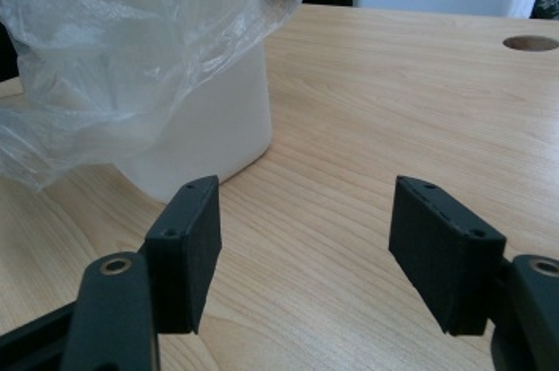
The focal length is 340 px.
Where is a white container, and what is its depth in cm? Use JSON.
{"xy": [214, 135], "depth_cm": 20.8}
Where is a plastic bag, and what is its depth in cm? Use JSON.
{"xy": [120, 52], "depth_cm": 15.4}
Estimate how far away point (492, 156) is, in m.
0.221
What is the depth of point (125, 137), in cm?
16.8
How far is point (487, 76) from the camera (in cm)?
30.8
